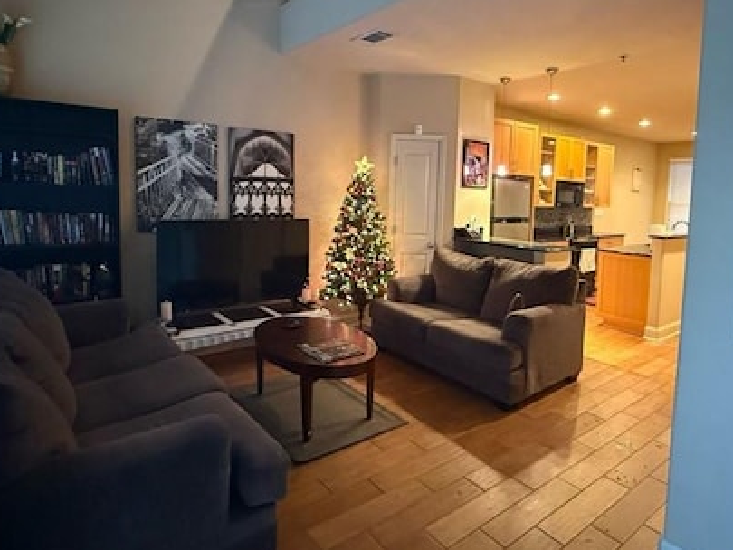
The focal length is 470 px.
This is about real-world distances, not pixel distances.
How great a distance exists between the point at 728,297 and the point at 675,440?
60cm

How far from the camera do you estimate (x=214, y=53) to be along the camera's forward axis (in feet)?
13.3

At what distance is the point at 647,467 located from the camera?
241cm

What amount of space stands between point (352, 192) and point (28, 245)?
2.40 m

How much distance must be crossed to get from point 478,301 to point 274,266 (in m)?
1.81

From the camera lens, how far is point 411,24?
10.4 feet

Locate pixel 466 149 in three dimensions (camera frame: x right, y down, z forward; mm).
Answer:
(1065, -1330, 4712)

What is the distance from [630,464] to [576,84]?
12.5 feet

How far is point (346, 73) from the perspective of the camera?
4.70 m

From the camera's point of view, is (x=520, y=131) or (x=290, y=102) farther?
(x=520, y=131)

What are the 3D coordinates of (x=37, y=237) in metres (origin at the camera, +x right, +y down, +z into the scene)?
(-2.18, -0.29, 3.56)

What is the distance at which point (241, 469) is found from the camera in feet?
5.81

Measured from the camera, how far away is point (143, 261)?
4.13 meters

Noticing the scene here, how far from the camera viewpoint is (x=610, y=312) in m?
4.86

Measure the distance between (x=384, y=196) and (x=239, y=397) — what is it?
2.49m

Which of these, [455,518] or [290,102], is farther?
[290,102]

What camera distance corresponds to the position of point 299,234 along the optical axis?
4.37 m

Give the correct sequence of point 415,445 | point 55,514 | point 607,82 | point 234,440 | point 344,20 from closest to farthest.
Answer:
1. point 55,514
2. point 234,440
3. point 415,445
4. point 344,20
5. point 607,82

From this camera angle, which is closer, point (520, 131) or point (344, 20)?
point (344, 20)

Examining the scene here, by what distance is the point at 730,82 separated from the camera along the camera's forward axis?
1.37 m

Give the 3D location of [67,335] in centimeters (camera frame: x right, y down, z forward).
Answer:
(-170, 32, 312)

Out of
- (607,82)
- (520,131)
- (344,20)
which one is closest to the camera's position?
(344,20)

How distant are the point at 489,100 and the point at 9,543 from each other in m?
4.82
